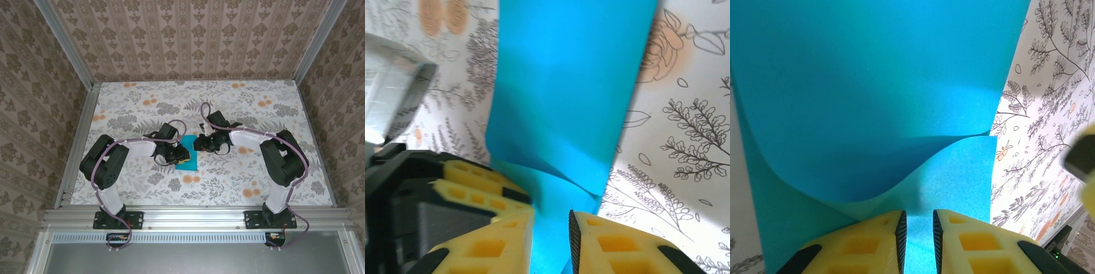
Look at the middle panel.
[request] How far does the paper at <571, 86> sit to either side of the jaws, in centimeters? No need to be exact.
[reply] Maybe 1 cm to the right.
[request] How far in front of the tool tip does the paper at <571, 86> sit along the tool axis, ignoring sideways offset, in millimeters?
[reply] I'd say 51 mm.
